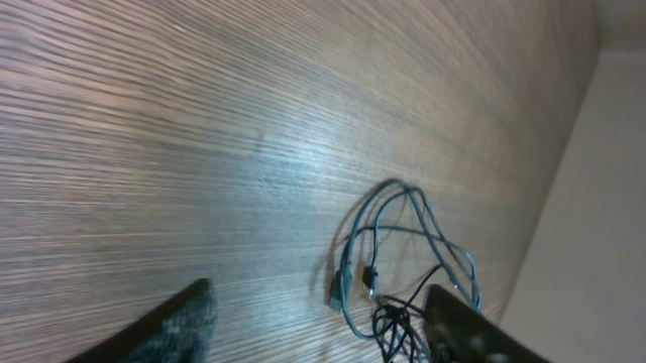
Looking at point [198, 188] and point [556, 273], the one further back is point [556, 273].
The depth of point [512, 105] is 44.3 centimetres.
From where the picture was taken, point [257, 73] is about 17.3 centimetres away.
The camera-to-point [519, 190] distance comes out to 58.5 centimetres.
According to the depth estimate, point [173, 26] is 13.9 centimetres from the camera.
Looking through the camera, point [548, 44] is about 47.6 centimetres away.
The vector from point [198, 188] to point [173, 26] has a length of 7.5 centimetres.
